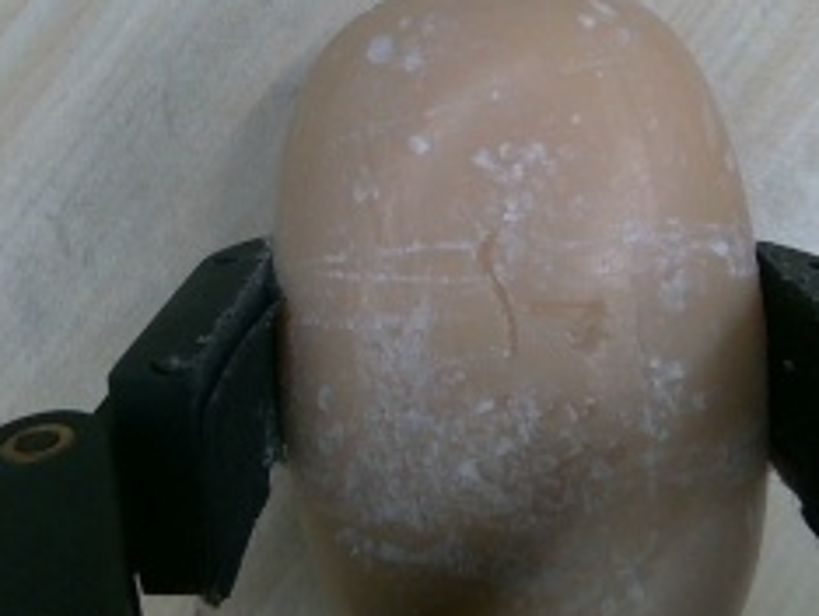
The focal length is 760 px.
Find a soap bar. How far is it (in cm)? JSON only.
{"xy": [526, 411], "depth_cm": 7.5}
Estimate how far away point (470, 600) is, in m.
0.076
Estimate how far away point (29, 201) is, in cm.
11.5
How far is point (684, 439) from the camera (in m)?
0.077
